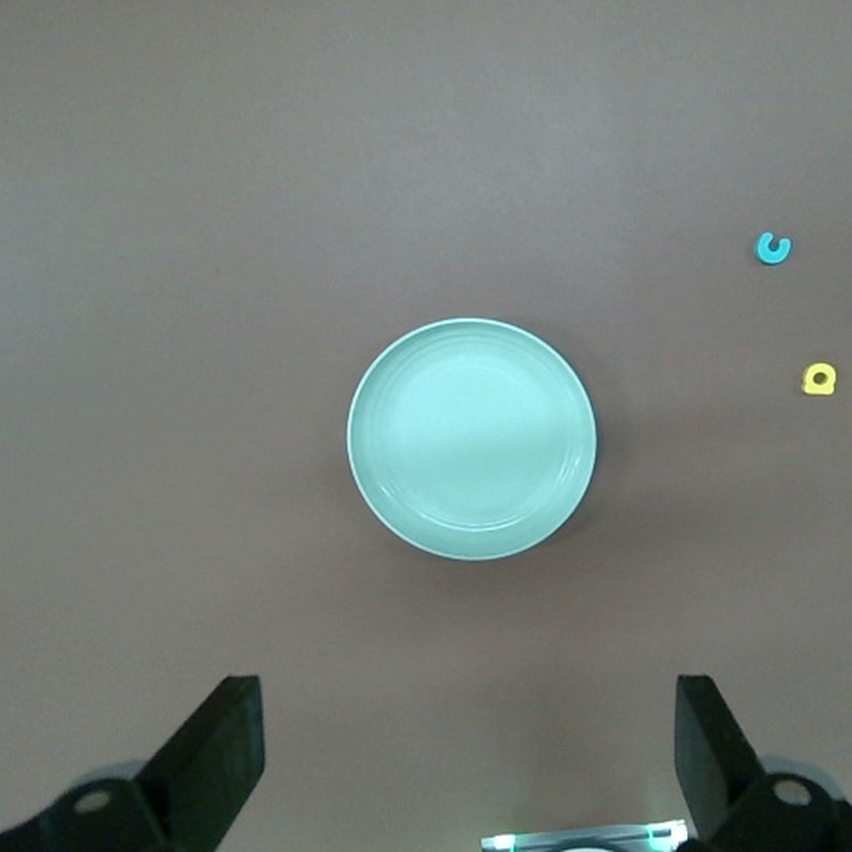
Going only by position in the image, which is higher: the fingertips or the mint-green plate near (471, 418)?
the mint-green plate near (471, 418)
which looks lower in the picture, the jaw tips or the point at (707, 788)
the point at (707, 788)
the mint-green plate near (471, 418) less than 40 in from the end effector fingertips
yes
